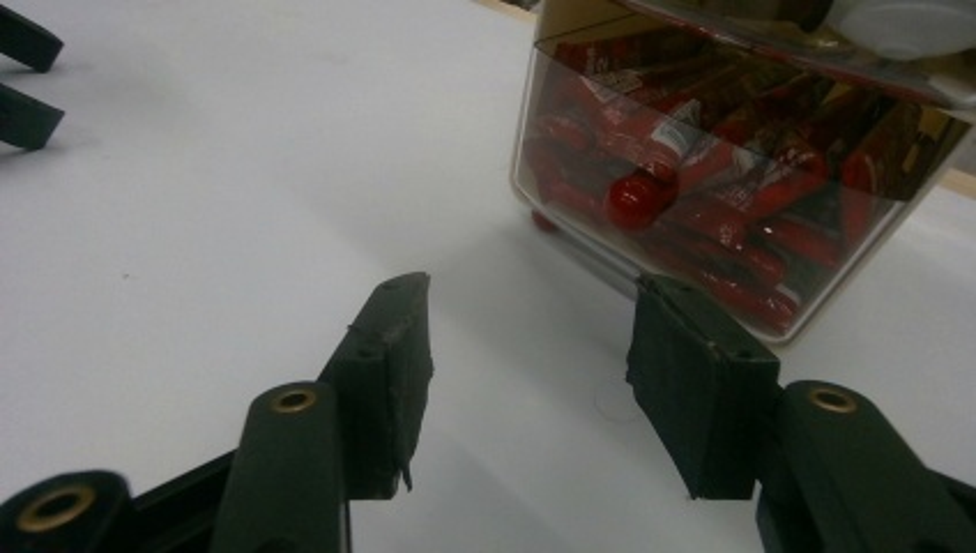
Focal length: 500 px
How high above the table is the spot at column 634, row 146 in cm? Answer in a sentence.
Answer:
Relative to the table, the height of the spot at column 634, row 146 is 6.4cm.
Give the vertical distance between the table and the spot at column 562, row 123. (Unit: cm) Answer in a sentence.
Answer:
Relative to the table, the height of the spot at column 562, row 123 is 5.9cm.
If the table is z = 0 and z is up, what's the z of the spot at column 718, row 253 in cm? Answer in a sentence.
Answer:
Measured up from the table, the spot at column 718, row 253 is at 4.4cm.
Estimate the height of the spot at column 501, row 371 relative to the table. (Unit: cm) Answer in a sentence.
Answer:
Measured up from the table, the spot at column 501, row 371 is at 0.0cm.
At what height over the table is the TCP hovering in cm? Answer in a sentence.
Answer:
The tool tip's height over the table is 6.2cm.
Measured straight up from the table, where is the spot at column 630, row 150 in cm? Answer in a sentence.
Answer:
Measured up from the table, the spot at column 630, row 150 is at 6.2cm.
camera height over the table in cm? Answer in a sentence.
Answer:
The camera is 14.4cm above the table.
